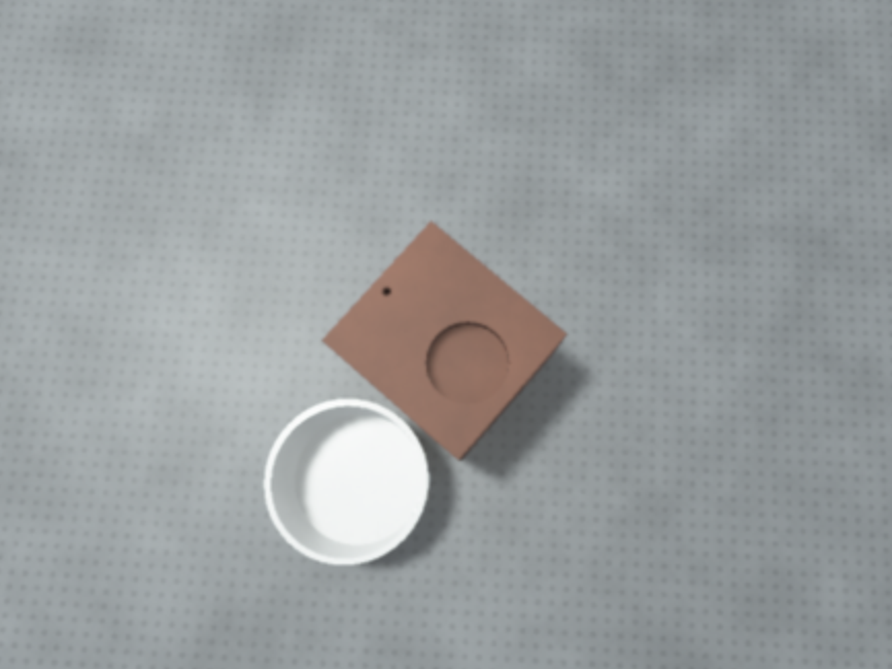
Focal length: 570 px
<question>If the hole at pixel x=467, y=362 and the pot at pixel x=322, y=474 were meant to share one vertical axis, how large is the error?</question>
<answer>0.103 m</answer>
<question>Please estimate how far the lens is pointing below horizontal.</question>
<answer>77°</answer>
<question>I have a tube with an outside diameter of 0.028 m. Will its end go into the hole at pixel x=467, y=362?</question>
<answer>yes</answer>
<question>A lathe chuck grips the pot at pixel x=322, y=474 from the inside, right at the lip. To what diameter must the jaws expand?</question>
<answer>0.095 m</answer>
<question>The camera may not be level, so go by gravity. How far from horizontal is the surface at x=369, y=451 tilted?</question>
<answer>0°</answer>
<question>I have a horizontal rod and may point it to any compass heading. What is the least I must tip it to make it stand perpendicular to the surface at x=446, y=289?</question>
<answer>90°</answer>
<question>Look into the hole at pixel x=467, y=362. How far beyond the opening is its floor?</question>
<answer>0.009 m</answer>
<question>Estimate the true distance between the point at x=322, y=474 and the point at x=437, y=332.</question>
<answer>0.139 m</answer>
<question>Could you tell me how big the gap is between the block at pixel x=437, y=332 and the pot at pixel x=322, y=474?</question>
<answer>0.005 m</answer>
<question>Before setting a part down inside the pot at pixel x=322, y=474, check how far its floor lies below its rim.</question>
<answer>0.039 m</answer>
